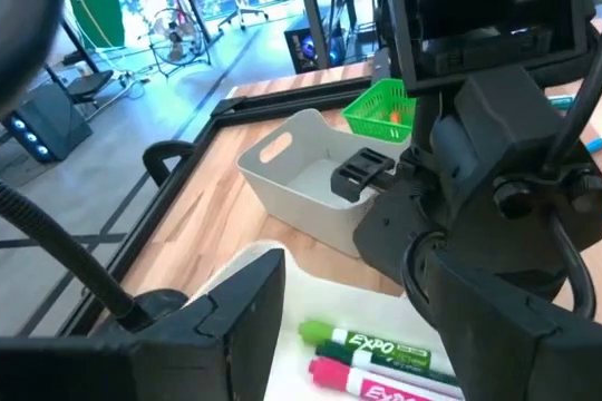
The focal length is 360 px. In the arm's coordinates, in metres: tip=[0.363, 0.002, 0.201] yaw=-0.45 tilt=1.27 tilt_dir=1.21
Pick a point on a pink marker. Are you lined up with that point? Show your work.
Pink marker: pixel (365, 384)
Going straight down, the gripper lands: below the image
Error right in the image ≈ -0.036 m
Error up in the image ≈ 0.056 m
Image right, in the arm's axes = (cos(yaw), sin(yaw)) = (cos(-0.45), sin(-0.45)) = (0.900, -0.435)
Image up, in the arm's axes = (-sin(yaw), cos(yaw)) = (0.435, 0.900)
Move = error right × image right + error up × image up = -0.036 × (0.900, -0.435) + 0.056 × (0.435, 0.900) = (-0.008, 0.066) m
New position = tip + move = (0.363, 0.002) + (-0.008, 0.066) = (0.355, 0.068) m
Distance to move = √((-0.008)² + 0.066²) = 0.066 m
Lined up (within 0.02 m)? 0.066 ≥ 0.02, so no
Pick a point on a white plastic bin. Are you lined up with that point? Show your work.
White plastic bin: pixel (303, 207)
Going straight down, the gripper lands: below the image
Error right in the image ≈ -0.074 m
Error up in the image ≈ 0.217 m
Image right, in the arm's axes = (cos(yaw), sin(yaw)) = (cos(-0.45), sin(-0.45)) = (0.900, -0.435)
Image up, in the arm's axes = (-sin(yaw), cos(yaw)) = (0.435, 0.900)
Move = error right × image right + error up × image up = -0.074 × (0.900, -0.435) + 0.217 × (0.435, 0.900) = (0.028, 0.227) m
New position = tip + move = (0.363, 0.002) + (0.028, 0.227) = (0.391, 0.229) m
Distance to move = √(0.028² + 0.227²) = 0.229 m
Lined up (within 0.02 m)? 0.229 ≥ 0.02, so no
